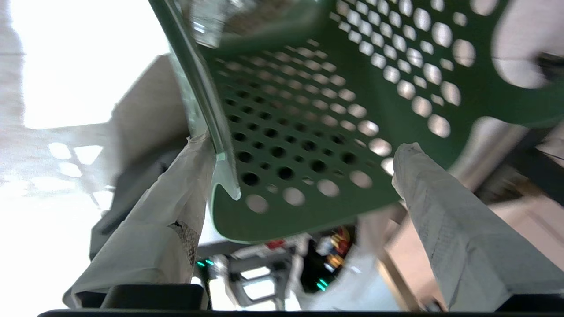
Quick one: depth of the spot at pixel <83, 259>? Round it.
The distance between the lens and the spot at pixel <83, 259> is 28 inches.
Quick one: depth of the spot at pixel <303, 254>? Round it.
The distance between the lens and the spot at pixel <303, 254> is 25 inches.
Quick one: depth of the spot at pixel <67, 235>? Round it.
The distance between the lens and the spot at pixel <67, 235> is 25 inches.
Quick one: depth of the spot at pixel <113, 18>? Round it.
The distance between the lens and the spot at pixel <113, 18> is 16 inches.
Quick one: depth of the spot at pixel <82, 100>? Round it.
The distance between the lens and the spot at pixel <82, 100> is 18 inches.
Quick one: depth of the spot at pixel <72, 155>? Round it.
The distance between the lens and the spot at pixel <72, 155> is 21 inches.
